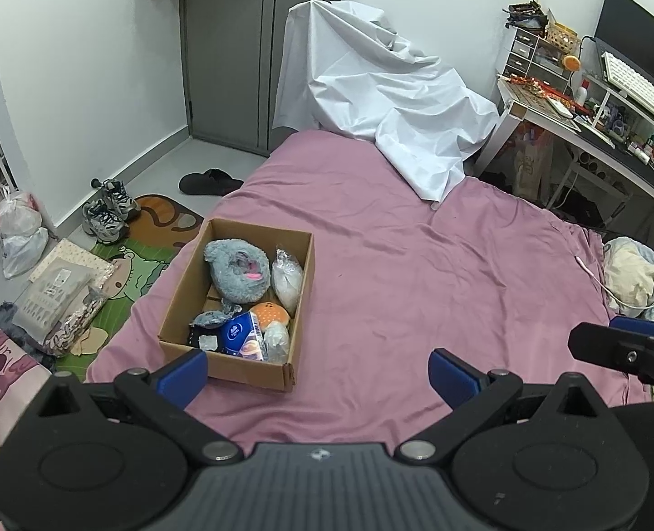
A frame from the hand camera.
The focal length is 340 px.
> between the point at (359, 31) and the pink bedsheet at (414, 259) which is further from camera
The point at (359, 31) is farther.
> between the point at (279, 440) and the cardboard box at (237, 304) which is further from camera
The cardboard box at (237, 304) is farther.
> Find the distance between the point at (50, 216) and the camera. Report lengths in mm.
About 1005 mm from the camera.
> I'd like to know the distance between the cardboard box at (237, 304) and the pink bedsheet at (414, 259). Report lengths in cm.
Roughly 30 cm.
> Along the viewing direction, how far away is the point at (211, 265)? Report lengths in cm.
Roughly 44 cm from the viewpoint.
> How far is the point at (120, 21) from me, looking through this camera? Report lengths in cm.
About 88 cm.
